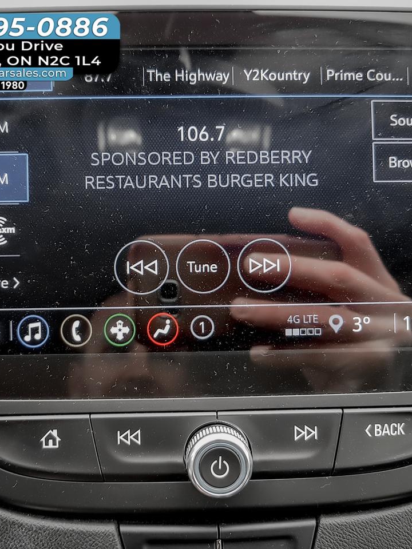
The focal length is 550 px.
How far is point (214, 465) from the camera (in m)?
0.182
